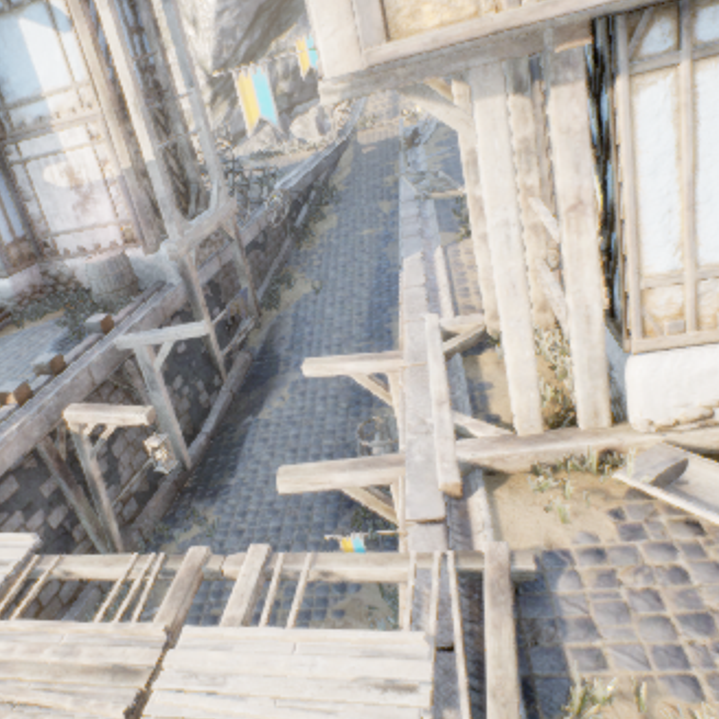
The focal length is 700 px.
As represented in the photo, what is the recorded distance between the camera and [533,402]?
7150mm

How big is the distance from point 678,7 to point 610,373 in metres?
3.43

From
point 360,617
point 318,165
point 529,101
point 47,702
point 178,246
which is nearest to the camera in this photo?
point 47,702

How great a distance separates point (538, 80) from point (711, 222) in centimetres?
487

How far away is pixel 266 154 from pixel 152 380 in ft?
61.9

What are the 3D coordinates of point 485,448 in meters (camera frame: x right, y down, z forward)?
(1.17, 0.87, 7.24)

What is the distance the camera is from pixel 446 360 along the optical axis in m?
9.48

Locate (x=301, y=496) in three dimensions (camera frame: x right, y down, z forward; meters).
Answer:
(-1.15, 2.54, 13.06)

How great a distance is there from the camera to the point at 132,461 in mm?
12854

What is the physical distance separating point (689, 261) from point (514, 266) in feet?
4.57

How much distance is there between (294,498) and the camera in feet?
42.8

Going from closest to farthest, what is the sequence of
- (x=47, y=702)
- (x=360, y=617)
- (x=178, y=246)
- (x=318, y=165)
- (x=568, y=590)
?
(x=47, y=702)
(x=568, y=590)
(x=360, y=617)
(x=178, y=246)
(x=318, y=165)

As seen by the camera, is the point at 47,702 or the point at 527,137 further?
the point at 527,137

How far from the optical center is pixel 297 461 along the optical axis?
14069 millimetres

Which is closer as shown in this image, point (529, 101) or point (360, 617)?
point (529, 101)

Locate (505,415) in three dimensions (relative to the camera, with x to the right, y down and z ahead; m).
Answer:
(1.54, 0.61, 8.19)

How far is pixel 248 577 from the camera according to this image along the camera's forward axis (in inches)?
242

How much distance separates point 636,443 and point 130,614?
26.4 ft

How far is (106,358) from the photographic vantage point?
12.4 m

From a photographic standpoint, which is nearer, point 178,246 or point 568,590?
point 568,590

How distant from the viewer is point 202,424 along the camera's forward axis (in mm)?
15285

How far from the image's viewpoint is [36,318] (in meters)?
15.2

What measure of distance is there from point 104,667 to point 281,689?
1517 millimetres
